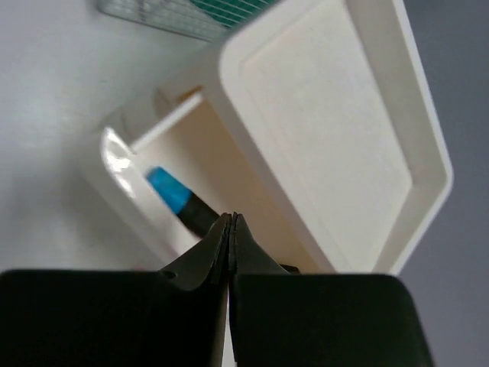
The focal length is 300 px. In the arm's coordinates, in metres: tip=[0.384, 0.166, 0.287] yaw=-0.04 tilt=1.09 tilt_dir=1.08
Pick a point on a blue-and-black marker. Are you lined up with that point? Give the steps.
Blue-and-black marker: at (177, 197)
Going straight down, the gripper lands at: (93, 207)
Offset right in the picture ≈ 0.020 m
Offset up in the picture ≈ 0.013 m
Picture right, in the arm's axes = (cos(yaw), sin(yaw)) = (cos(-0.04), sin(-0.04)) = (0.999, -0.040)
Picture up, in the arm's axes = (-sin(yaw), cos(yaw)) = (0.040, 0.999)
Move = offset right × picture right + offset up × picture up = 0.020 × (0.999, -0.040) + 0.013 × (0.040, 0.999) = (0.021, 0.012) m
Target = tip + move = (0.384, 0.166) + (0.021, 0.012) = (0.405, 0.178) m
Distance to move = √(0.021² + 0.012²) = 0.024 m
Lined up (within 0.02 m)? 0.024 ≥ 0.02, so no
